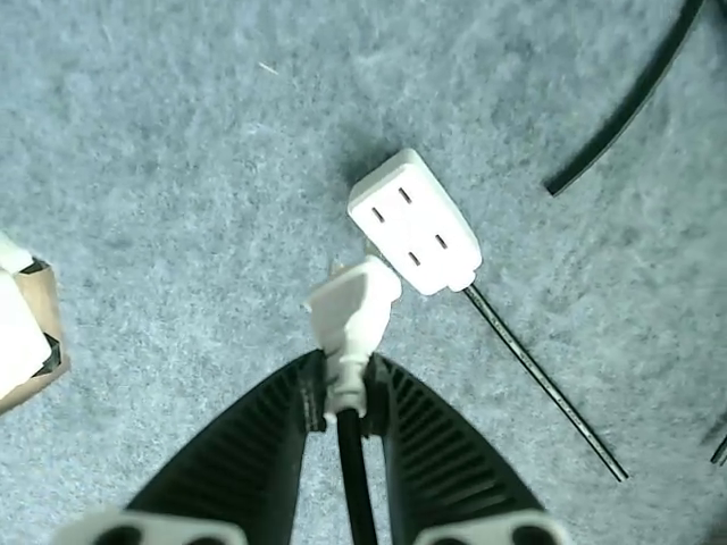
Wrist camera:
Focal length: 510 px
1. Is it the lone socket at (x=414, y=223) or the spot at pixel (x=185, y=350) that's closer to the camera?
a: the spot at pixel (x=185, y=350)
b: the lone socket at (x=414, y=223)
b
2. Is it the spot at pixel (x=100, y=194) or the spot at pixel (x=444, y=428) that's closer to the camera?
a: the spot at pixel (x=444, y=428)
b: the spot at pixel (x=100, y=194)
a
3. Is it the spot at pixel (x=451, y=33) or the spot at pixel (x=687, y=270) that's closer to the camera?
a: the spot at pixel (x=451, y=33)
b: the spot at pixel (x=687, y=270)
a
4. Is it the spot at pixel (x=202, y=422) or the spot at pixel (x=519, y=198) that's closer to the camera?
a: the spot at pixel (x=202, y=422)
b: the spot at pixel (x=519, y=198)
b
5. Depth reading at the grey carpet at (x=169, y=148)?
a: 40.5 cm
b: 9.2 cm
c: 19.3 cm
c
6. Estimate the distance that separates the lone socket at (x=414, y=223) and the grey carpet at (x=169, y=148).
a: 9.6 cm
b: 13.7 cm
a
